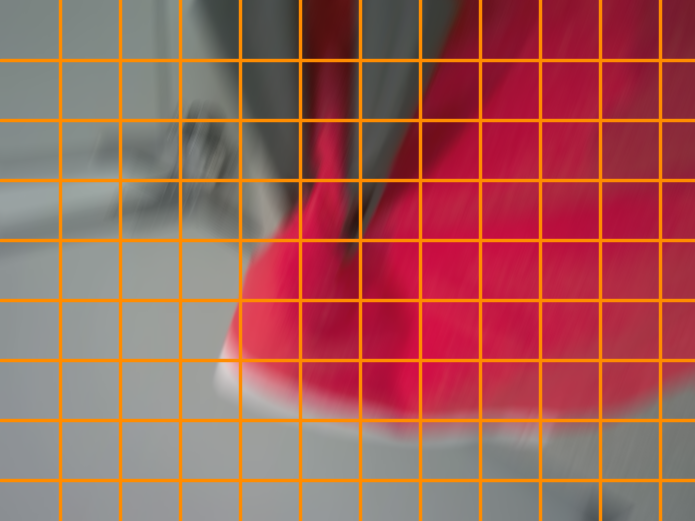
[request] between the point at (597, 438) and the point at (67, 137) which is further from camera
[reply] The point at (67, 137)
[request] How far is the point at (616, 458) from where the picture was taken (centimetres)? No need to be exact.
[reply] Roughly 20 centimeters
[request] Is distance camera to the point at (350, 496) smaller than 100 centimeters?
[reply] Yes
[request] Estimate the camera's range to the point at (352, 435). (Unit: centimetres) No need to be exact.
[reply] Roughly 47 centimeters
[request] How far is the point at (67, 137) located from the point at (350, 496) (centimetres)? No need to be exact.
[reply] Roughly 75 centimeters
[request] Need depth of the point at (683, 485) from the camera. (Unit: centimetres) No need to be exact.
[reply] Roughly 18 centimeters
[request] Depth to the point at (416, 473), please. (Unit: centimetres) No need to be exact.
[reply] Roughly 45 centimeters
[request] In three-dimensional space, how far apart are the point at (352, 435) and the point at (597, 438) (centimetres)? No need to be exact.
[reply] Roughly 33 centimeters
